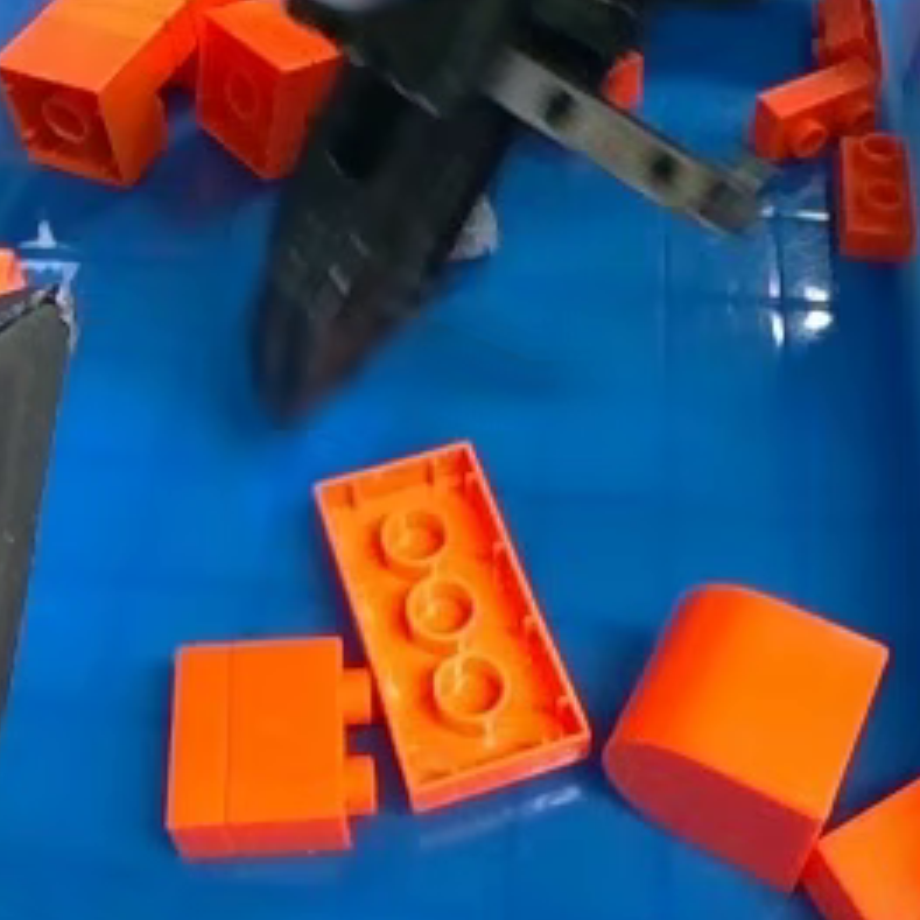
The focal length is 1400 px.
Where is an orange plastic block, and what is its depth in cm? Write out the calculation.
Position in the image: (477, 697)
Endpoints: (403, 461), (506, 784)
Apparent size = √((506 - 403)² + (784 - 461)²) = 339 px
Real size ≈ 5.7 cm
Distance from the camera = focal length × real size / apparent size = 1400 × 5.7 / 339 = 23.5 cm
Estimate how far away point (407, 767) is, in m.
0.207
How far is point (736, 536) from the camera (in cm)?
24.2
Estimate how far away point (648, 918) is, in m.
0.203
